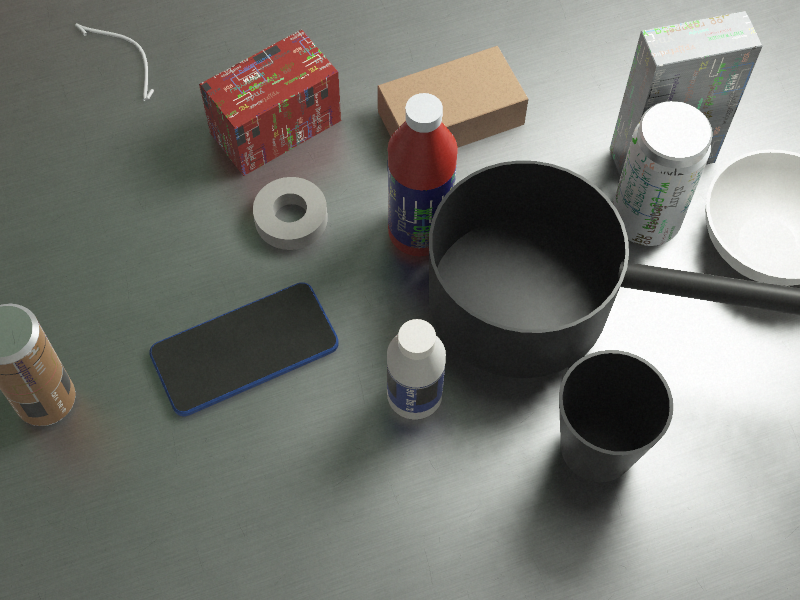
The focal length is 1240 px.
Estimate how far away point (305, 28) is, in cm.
127.9
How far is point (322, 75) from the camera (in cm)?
115.3
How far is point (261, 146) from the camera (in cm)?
117.2
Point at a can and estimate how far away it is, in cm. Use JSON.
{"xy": [32, 369], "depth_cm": 98.0}
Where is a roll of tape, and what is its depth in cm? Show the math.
Position in the image: (290, 230)
Edge pixels: (253, 213), (326, 213)
Size in the image = 326 - 253 = 73 px
Physical size ≈ 6.8 cm
Distance from the camera = focal length × physical size / size in the image = 1240 × 6.8 / 73 = 115.5 cm
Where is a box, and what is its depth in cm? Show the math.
Position in the image: (689, 75)
Edge pixels: (628, 79), (736, 108)
Size in the image = √((736 - 628)² + (108 - 79)²) = 112 px
Physical size ≈ 10.5 cm
Distance from the camera = focal length × physical size / size in the image = 1240 × 10.5 / 112 = 116.2 cm
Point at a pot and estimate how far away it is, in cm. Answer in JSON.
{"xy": [547, 270], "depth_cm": 114.1}
